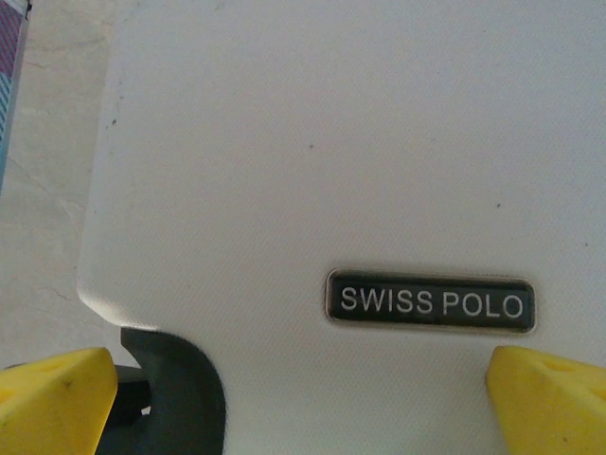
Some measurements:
Input: Which has the larger depth value, point column 38, row 281 or point column 82, row 434?
Output: point column 38, row 281
Input: Which has the larger depth value, point column 84, row 323 or point column 449, row 344?
Output: point column 84, row 323
Input: If you stretched a string from point column 81, row 310 straight to point column 64, row 307, how long would it be?
Output: 1.9 cm
Input: How much is the distance from point column 84, row 323 to point column 38, row 281?
Output: 6.7 cm
Input: Can you tell how far point column 64, row 307 is from the camera?
Output: 35.3 cm
Input: distance from camera to point column 81, row 310?
Output: 35.0 cm
